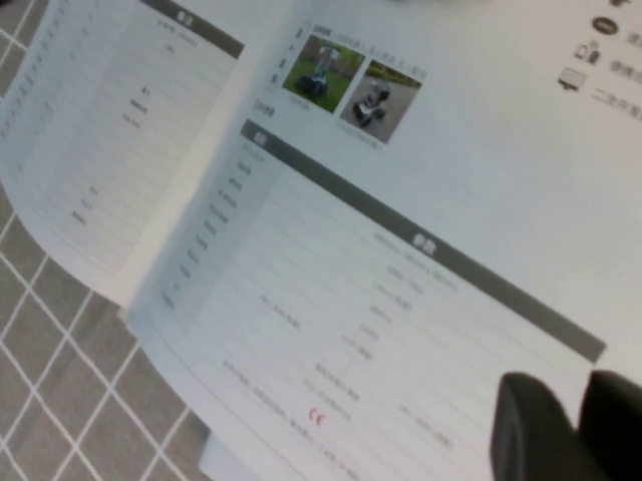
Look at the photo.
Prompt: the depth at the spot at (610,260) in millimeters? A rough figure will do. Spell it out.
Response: two hundred nine millimetres

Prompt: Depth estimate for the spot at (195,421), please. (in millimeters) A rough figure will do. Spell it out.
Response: two hundred ninety-five millimetres

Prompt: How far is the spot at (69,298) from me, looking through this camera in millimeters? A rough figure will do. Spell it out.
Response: three hundred fifty-two millimetres

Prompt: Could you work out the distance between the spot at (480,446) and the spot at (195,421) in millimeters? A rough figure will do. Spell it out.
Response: one hundred forty-two millimetres

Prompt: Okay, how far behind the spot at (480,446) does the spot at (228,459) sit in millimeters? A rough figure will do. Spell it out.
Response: sixty-one millimetres

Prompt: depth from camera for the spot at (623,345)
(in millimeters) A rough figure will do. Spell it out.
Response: two hundred four millimetres

